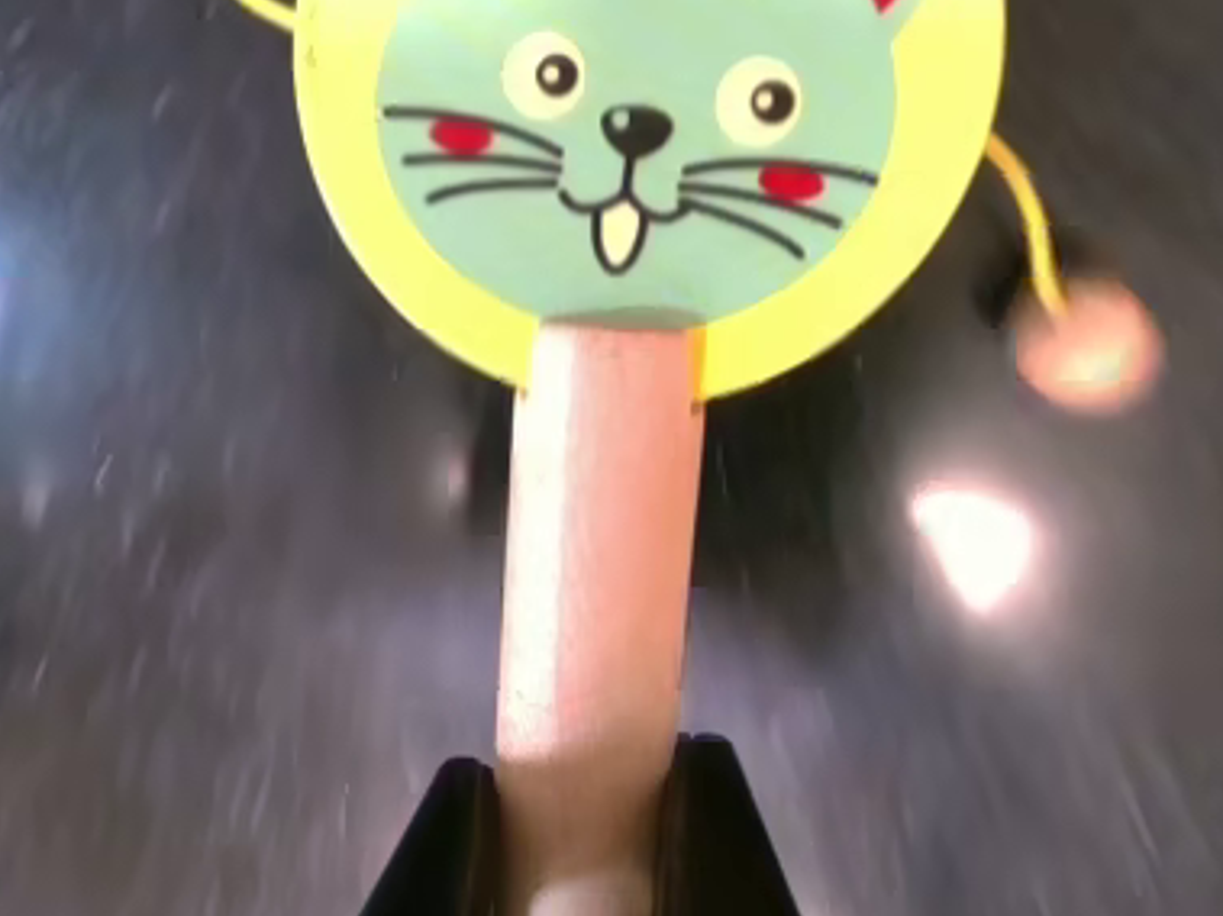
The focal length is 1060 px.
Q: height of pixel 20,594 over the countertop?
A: approximately 0.0 centimetres
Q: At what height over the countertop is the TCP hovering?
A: approximately 2.9 centimetres
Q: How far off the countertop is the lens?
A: approximately 11.1 centimetres
